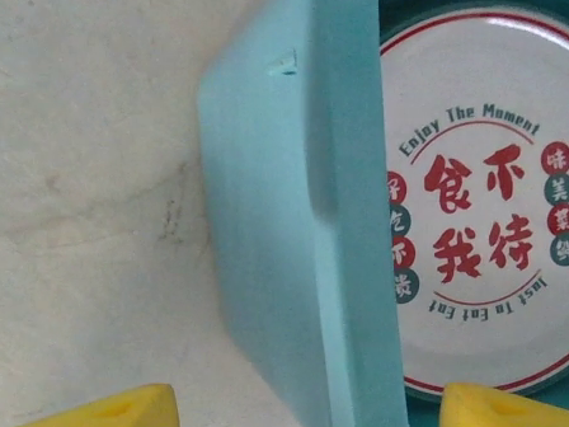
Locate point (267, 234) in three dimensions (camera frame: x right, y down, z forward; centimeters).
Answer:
(-0.6, 0.7, 17.6)

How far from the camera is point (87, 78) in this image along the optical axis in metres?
0.245

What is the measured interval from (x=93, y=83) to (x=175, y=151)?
5.1cm

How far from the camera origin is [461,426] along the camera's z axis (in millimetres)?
81

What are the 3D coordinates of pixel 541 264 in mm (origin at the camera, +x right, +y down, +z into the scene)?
(125, 25, 235)

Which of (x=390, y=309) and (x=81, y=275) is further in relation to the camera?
(x=81, y=275)

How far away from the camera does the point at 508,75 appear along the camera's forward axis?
219 mm

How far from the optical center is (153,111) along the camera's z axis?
25.9 centimetres

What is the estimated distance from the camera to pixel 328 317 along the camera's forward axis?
105 mm

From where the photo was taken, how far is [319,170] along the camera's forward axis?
101 millimetres

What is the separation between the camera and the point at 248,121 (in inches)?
7.12

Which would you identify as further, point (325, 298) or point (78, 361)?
point (78, 361)

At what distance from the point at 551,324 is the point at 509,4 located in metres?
0.150

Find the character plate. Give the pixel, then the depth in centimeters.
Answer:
[503, 195], 22.9 centimeters

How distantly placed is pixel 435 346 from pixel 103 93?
0.659 feet

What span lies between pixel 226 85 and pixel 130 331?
0.451ft

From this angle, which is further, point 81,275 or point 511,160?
point 81,275

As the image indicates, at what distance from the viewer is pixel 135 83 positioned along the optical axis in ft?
0.835
